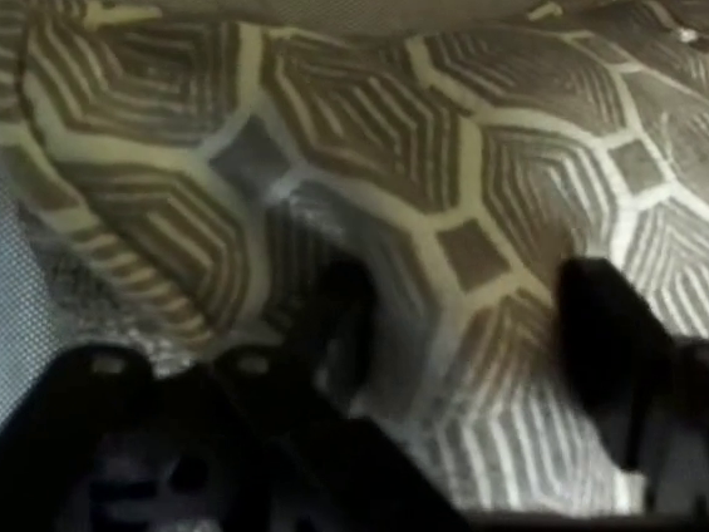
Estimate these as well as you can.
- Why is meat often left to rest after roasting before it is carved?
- Resting helps the meat hold on to more of its juices when it is cut.
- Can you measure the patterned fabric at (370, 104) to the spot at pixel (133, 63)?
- 45 millimetres
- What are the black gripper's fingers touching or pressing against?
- Patterned fabric
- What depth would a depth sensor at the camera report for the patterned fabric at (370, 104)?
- 169 millimetres
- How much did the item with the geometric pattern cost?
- Can't tell from the photo
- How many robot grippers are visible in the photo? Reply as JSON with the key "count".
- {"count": 1}
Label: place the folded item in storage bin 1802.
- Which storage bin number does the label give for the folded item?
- 1802
